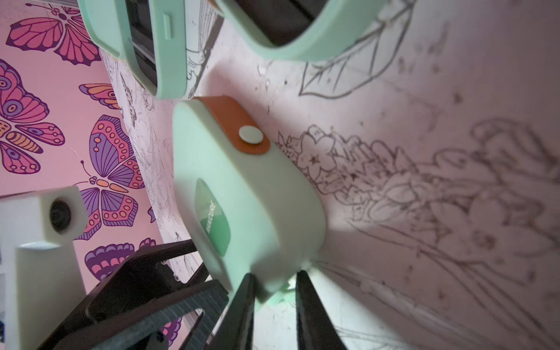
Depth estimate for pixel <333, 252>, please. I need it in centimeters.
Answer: 9.0cm.
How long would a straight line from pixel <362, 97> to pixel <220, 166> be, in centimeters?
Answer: 6.5cm.
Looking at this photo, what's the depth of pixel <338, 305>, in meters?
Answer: 0.096m.
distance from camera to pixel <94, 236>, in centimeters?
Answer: 46.2cm.
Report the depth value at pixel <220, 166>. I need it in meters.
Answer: 0.093m.
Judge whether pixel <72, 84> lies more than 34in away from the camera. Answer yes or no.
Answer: No.
